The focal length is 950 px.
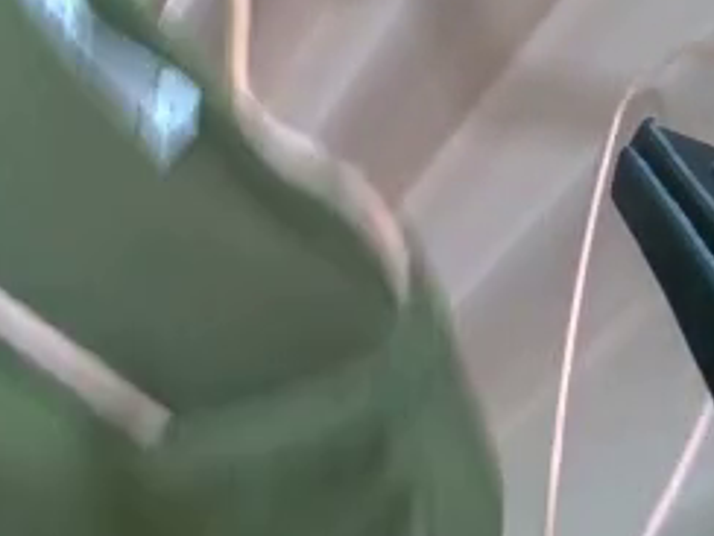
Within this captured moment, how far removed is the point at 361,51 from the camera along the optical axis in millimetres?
684

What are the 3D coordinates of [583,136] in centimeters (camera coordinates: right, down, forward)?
(14.9, -8.9, 65.7)

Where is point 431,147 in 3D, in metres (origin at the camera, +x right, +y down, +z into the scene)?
(0.052, -0.089, 0.704)

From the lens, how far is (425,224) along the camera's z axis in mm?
737

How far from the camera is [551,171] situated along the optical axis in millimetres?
678

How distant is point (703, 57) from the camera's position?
60.4 centimetres

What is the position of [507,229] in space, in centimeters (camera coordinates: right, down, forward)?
(10.6, -2.9, 71.2)

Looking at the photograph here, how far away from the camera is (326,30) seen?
0.686 metres

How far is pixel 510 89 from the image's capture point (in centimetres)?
66.1

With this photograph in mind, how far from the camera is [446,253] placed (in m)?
0.743

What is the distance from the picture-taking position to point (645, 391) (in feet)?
2.395

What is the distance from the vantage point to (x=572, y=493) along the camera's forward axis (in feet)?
2.609
